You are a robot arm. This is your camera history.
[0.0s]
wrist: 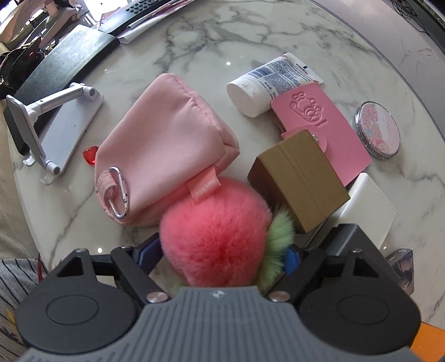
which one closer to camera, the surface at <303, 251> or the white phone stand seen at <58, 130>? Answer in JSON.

{"answer": "surface at <303, 251>"}

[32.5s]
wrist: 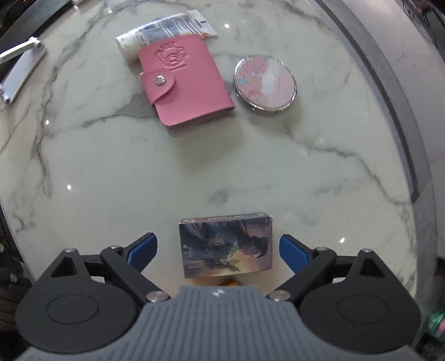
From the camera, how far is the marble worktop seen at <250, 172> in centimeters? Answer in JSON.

{"answer_cm": 20.1}

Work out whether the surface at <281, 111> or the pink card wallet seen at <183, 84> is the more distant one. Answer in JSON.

{"answer": "surface at <281, 111>"}

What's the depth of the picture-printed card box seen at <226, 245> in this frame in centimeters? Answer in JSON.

{"answer_cm": 16.3}

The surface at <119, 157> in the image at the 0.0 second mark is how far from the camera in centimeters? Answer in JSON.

{"answer_cm": 13.7}

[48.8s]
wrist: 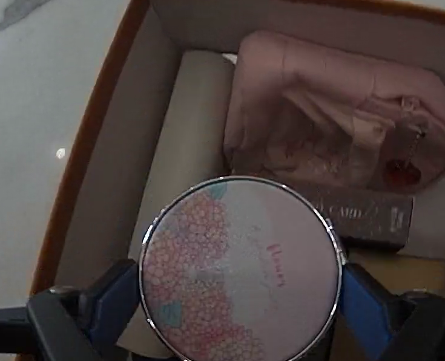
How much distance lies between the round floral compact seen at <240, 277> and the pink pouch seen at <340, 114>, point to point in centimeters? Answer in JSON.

{"answer_cm": 11.2}

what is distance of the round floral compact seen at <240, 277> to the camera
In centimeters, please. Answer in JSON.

{"answer_cm": 12.8}

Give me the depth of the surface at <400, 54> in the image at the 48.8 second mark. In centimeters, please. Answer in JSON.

{"answer_cm": 20.2}

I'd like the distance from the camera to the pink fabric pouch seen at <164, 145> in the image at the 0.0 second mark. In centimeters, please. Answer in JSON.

{"answer_cm": 12.6}

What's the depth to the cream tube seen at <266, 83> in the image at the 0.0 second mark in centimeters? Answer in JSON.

{"answer_cm": 16.8}

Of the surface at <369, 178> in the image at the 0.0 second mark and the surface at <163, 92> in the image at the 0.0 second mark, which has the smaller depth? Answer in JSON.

{"answer": "surface at <163, 92> in the image at the 0.0 second mark"}

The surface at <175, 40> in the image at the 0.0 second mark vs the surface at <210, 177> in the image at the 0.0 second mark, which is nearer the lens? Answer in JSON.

{"answer": "surface at <210, 177> in the image at the 0.0 second mark"}

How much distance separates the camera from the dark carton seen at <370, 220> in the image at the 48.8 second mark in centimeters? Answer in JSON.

{"answer_cm": 20.7}

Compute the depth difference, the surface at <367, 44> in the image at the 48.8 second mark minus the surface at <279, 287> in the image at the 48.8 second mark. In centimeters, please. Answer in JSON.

{"answer_cm": 7.7}

